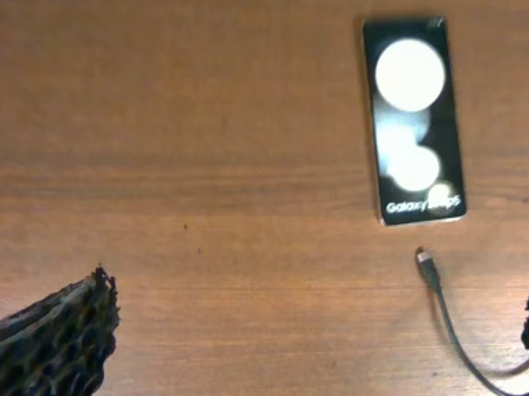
Operator: Would you say the glossy black rectangular phone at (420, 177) is left or right of the gripper? Format: JSON
Robot: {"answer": "right"}
